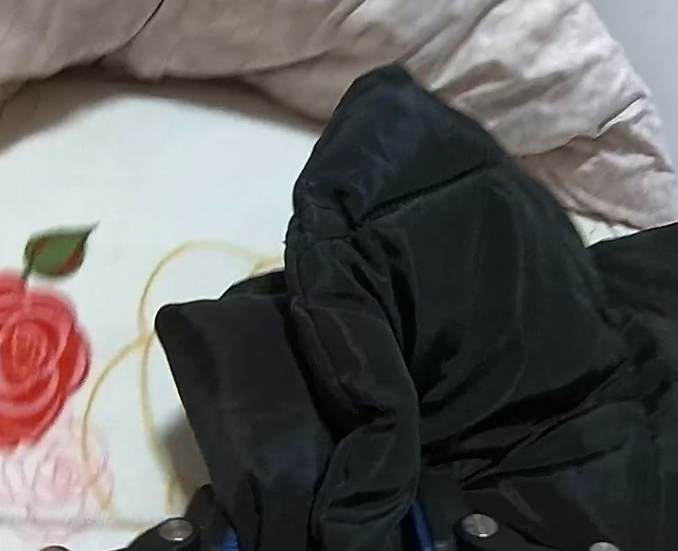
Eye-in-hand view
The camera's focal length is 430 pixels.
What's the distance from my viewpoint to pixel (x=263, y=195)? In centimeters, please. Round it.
27 centimeters
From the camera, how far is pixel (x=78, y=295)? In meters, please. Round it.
0.17 meters
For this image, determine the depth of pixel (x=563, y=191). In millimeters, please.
446 millimeters
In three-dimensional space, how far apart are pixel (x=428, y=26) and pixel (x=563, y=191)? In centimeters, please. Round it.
26 centimeters
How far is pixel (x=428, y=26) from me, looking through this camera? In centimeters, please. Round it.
29 centimeters
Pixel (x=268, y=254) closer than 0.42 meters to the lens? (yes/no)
yes
